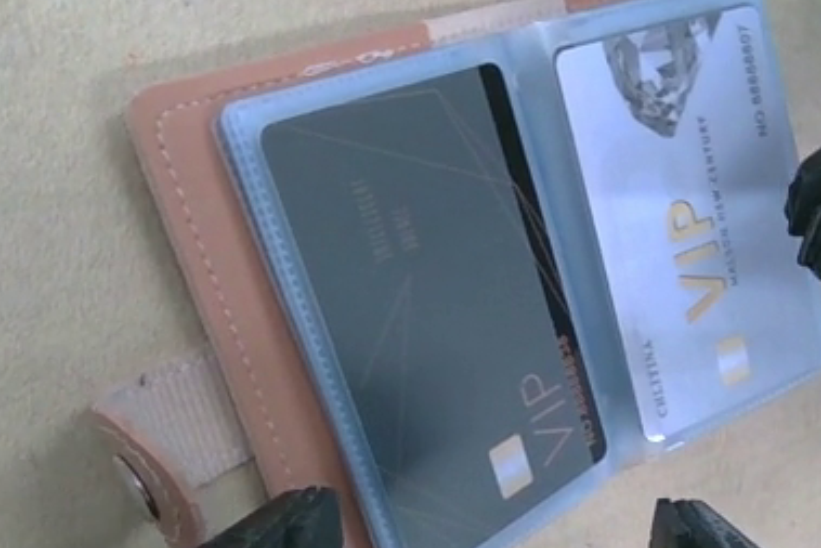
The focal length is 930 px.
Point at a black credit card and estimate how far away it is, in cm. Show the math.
Position in the image: (397, 165)
Edges: (376, 97), (514, 519)
Size in the image = sqrt((514 - 376)**2 + (519 - 97)**2) = 444 px
Real size ~ 8.4 cm
Depth = focal length * real size / size in the image = 930 * 8.4 / 444 = 17.6 cm
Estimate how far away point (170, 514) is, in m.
0.15
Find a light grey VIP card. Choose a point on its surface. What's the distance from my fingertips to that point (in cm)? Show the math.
Where the fingertips would meet: pixel (492, 516), depth ~ 14.8 cm
Light grey VIP card: pixel (672, 89), depth ~ 19.8 cm
Ahead = object depth - fingertip depth = 19.8 - 14.8 = 5.0 cm
Right of the fingertips ~ 3.6 cm
Down from the fingertips ~ -8.3 cm
Distance = sqrt(ahead**2 + right**2 + down**2) = sqrt(5.0**2 + 3.6**2 + (-8.3)**2) = 10.3 cm
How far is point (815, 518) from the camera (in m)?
0.27
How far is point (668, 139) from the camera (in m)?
0.20
